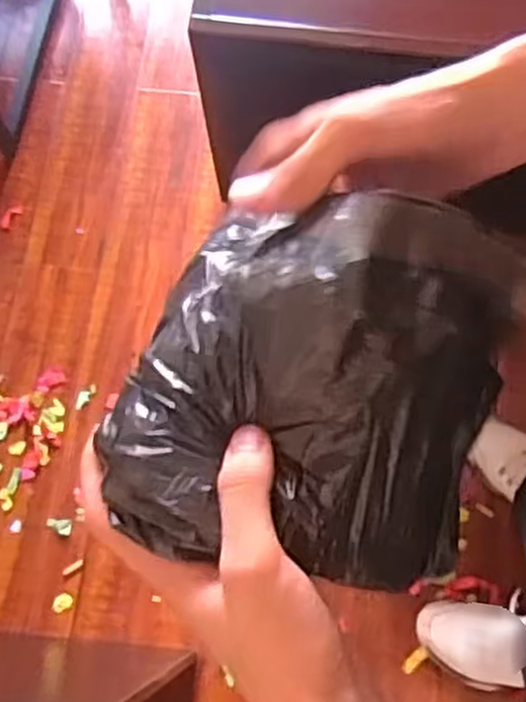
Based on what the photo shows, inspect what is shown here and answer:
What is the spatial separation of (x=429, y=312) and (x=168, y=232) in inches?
49.03

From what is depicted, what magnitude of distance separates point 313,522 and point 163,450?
0.066 m

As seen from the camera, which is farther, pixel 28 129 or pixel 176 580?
pixel 28 129

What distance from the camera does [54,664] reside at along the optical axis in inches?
46.49

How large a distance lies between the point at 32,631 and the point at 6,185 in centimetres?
82.2

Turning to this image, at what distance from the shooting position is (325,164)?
312 millimetres

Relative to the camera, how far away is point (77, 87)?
5.253 ft

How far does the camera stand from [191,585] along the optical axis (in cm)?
31.5

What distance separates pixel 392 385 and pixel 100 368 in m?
1.196

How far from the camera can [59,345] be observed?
1.455 metres

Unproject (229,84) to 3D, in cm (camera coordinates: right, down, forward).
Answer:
(-4.9, -39.5, 113.6)

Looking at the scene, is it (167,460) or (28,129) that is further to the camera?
(28,129)

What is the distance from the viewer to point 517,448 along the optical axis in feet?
4.163

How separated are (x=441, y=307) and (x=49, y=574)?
46.67 inches

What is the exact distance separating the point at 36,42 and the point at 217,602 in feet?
5.174

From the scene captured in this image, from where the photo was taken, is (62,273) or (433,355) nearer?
(433,355)

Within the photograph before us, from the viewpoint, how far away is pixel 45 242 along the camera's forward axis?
4.958 ft

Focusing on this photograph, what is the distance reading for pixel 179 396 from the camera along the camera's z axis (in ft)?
1.065

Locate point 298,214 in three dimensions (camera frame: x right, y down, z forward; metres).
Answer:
(0.015, -0.058, 0.323)

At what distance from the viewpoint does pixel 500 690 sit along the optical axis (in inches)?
49.84

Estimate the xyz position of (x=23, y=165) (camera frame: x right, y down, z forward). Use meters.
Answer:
(-0.479, -0.375, 1.568)
